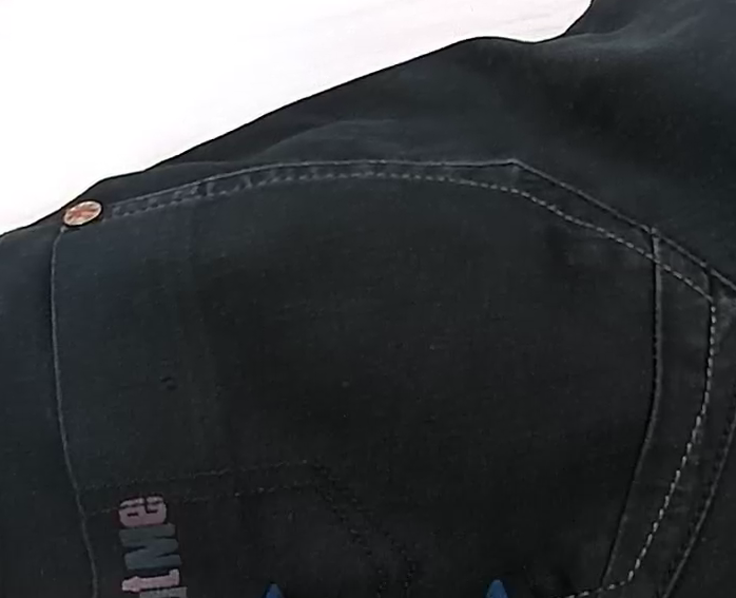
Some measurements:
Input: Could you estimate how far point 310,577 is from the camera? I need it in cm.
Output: 11.1cm
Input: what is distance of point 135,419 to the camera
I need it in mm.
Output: 128mm
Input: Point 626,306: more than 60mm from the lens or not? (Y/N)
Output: Y
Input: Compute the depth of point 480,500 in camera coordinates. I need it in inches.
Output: 4.4in
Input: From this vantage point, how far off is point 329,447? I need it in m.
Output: 0.120m
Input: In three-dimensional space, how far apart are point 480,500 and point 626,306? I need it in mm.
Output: 47mm
